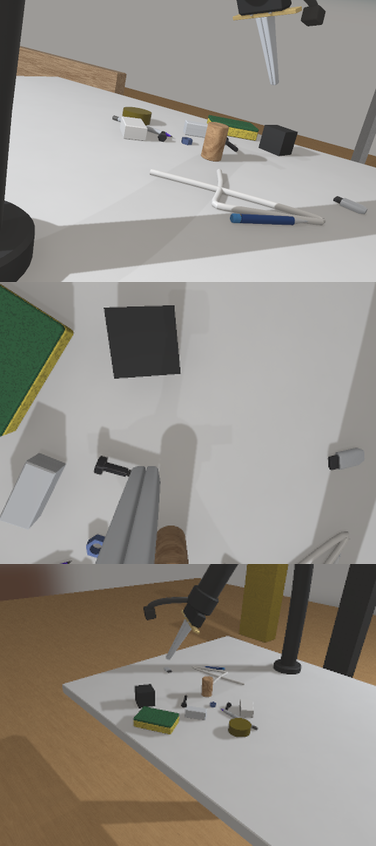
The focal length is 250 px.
Which of these is closer to the viewer: the block at column 142, row 340 or the plug at column 346, row 459? Use a full sentence.
Answer:
Of the block at column 142, row 340 and the plug at column 346, row 459, the camera is closer to the block.
Let me know the depth of the bolt at column 110, row 467. No need to be exact. Use a full sentence.
Answer:
The distance from the camera to the bolt at column 110, row 467 is 22 cm.
I'd like the distance from the camera to the nut at column 91, row 548. No need to be exact. Use a full sentence.
Answer:
In this image, the depth of the nut at column 91, row 548 is roughly 24 cm.
